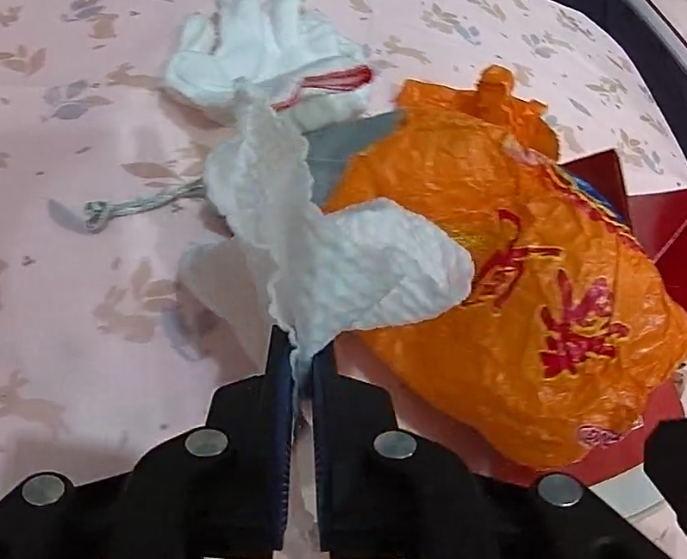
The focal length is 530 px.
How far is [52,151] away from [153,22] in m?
0.100

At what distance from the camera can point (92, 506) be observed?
0.072m

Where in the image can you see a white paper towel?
(325, 246)

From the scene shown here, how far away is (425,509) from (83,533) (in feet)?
0.164

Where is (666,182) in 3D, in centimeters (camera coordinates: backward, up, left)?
(-32.9, 6.1, -23.6)

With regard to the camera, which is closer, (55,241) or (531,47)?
(55,241)

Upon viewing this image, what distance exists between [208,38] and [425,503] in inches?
9.33

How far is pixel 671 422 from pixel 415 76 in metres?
0.242

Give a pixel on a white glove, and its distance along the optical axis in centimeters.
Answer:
(265, 54), 24.9 centimeters

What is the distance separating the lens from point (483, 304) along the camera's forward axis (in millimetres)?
165

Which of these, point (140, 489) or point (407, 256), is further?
point (407, 256)

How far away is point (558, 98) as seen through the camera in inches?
13.11

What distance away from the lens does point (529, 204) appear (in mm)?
164

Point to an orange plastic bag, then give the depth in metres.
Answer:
(524, 279), 0.159 metres

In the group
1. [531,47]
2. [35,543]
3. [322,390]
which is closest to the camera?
[35,543]

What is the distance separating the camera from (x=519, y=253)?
0.528ft

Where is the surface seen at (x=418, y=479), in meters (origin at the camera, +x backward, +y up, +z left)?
(-0.075, -0.030, -0.011)

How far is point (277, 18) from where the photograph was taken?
0.843 feet

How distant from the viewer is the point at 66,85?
215 millimetres

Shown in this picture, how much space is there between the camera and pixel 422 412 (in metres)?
0.192
